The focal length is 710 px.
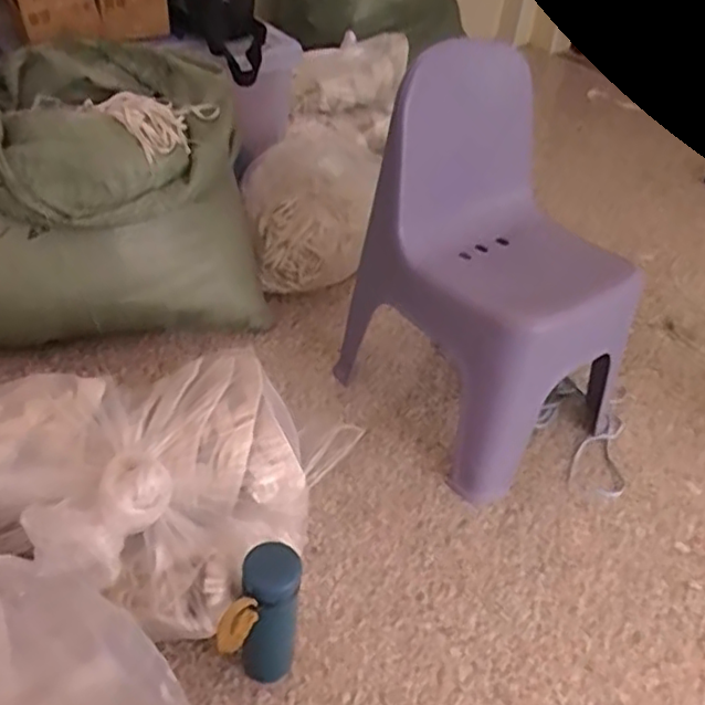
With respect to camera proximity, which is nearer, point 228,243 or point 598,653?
point 598,653

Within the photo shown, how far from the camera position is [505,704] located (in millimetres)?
884

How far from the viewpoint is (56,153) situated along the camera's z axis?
1.049 m

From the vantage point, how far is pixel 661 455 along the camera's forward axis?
4.006ft

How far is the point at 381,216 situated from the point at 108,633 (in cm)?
67.8

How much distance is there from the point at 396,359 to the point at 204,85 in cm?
60.6

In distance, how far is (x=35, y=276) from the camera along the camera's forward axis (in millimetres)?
1150

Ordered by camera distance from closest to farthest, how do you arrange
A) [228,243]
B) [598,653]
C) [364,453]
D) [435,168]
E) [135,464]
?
[135,464], [598,653], [435,168], [364,453], [228,243]

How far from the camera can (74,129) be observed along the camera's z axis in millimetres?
1071

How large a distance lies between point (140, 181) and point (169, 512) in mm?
560

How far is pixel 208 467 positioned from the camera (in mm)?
835

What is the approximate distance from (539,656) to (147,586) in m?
0.518

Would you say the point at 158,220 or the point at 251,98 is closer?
the point at 158,220

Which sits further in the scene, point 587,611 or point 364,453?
point 364,453

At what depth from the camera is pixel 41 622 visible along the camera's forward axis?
29.12 inches

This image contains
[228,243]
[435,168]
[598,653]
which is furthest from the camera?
[228,243]

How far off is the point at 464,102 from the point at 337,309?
0.512m

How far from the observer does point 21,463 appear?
31.18 inches

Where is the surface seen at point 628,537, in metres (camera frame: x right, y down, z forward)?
(0.426, 0.286, 1.095)

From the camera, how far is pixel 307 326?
138.3 cm

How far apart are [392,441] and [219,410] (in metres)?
0.410

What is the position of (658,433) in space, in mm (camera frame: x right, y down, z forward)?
(546, 145, 1267)

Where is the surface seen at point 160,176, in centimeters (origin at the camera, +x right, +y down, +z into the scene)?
(-30.9, -28.4, 114.3)
